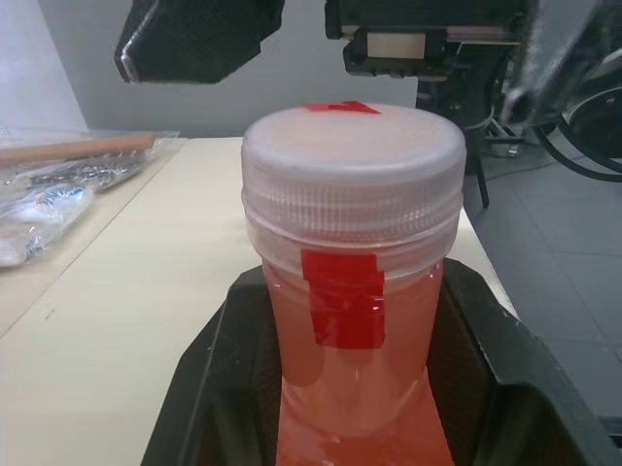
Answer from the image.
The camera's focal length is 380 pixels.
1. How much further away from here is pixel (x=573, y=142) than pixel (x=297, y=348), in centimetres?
17.0 centimetres
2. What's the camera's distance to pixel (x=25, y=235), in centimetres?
34.6 centimetres
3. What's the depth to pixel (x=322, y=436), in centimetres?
8.1 centimetres
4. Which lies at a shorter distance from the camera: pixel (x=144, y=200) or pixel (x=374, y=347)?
Pixel (x=374, y=347)
